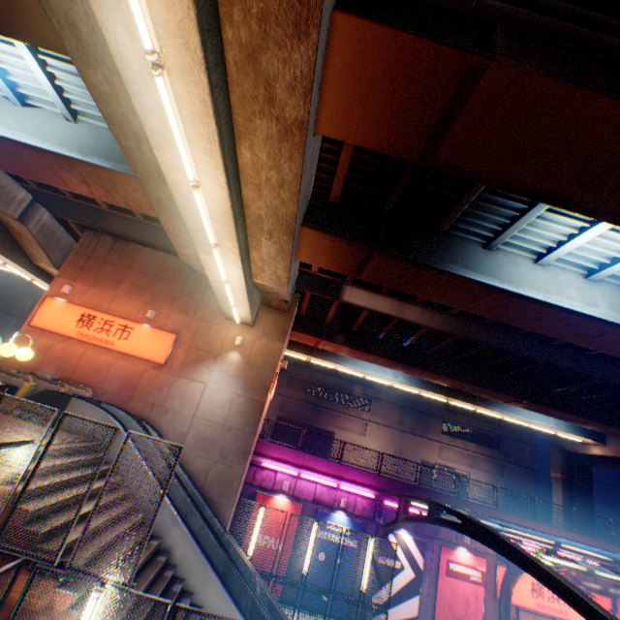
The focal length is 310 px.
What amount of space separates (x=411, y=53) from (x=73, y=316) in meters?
17.3

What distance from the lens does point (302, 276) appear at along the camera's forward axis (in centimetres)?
1766

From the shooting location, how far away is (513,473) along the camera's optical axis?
39344 mm

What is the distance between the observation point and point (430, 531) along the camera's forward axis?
58.1 ft

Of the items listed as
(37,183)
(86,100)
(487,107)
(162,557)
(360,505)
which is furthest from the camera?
(360,505)

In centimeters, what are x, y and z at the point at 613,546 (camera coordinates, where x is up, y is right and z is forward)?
(-1421, 1822, 1859)

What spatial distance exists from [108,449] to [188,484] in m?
8.37

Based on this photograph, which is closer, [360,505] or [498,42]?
[498,42]

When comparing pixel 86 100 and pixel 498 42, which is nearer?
pixel 498 42

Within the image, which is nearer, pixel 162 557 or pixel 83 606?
pixel 83 606

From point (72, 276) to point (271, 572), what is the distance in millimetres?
16879

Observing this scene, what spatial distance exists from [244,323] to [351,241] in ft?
27.2

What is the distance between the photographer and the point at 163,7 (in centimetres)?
383

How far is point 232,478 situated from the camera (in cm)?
1379

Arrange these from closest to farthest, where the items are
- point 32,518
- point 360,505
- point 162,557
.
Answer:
point 32,518, point 162,557, point 360,505

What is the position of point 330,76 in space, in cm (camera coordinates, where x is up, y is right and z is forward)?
(409, 36, 542)

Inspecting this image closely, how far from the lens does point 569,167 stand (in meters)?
5.75

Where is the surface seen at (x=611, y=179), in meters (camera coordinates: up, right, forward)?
(2.42, 5.60, 5.75)

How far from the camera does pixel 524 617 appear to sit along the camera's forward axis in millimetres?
16859

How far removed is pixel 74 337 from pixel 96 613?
12.9 metres

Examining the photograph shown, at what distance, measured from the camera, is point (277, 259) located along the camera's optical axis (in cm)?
1016

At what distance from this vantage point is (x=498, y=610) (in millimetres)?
15984

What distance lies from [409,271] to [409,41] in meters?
6.52
